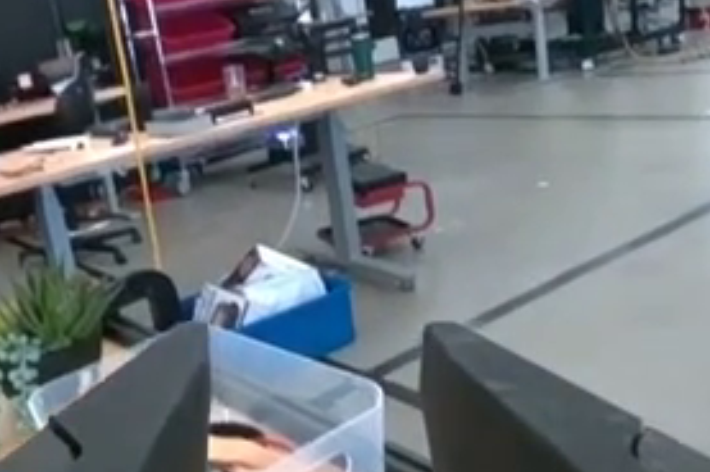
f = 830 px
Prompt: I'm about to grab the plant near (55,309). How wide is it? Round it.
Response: About 8 centimetres

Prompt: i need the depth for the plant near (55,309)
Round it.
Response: About 64 centimetres

